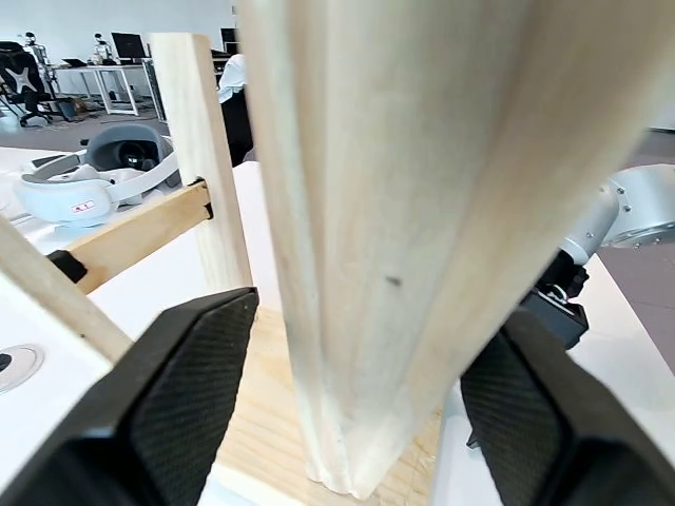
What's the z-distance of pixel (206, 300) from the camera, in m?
0.079

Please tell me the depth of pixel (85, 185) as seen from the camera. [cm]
46.0

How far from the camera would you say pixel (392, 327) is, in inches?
2.5

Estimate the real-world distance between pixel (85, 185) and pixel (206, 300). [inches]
20.8

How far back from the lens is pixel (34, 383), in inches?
10.4

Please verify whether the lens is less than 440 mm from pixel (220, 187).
yes

